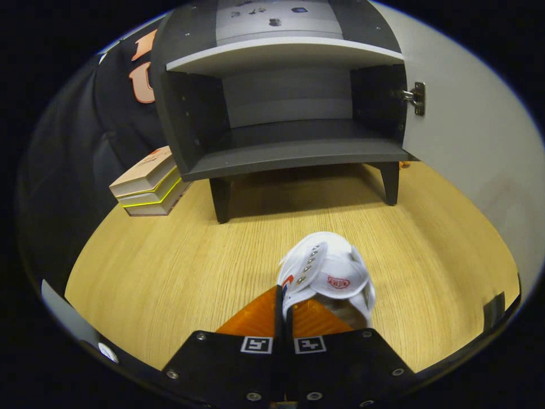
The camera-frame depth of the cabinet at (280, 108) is 0.418 m.
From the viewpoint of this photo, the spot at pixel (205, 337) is 0.061 m away.
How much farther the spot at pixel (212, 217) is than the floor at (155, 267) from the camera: 0.083 m.
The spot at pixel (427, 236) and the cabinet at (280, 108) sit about 0.455 m from each other.
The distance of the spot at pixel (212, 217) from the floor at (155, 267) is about 0.154 m.
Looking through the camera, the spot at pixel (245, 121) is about 0.440 m away.
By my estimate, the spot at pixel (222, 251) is 0.269 m from the camera.
